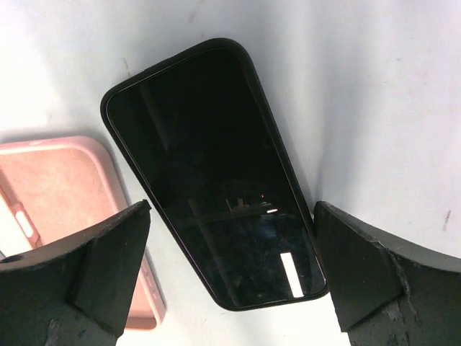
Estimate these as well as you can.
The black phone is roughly 77 millimetres across.
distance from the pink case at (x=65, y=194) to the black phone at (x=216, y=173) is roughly 100 millimetres
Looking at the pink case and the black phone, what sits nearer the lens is the black phone.
